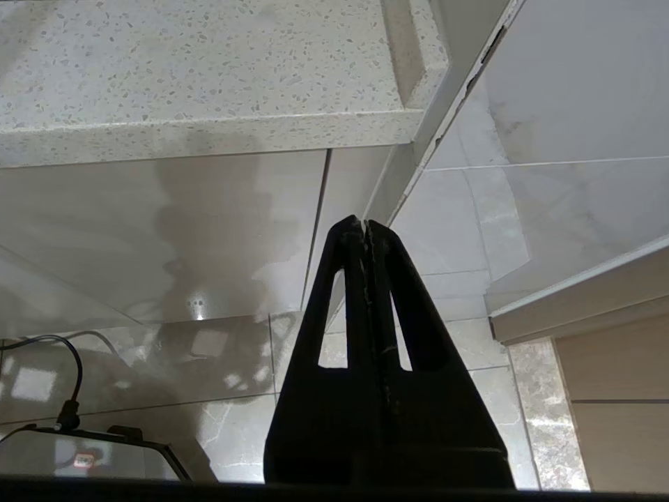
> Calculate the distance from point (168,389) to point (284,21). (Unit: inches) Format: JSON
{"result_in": 39.2}
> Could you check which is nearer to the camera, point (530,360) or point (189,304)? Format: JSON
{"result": "point (189,304)"}
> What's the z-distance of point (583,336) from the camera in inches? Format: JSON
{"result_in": 41.7}
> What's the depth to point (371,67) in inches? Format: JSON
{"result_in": 11.9}
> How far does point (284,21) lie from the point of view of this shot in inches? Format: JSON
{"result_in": 12.1}
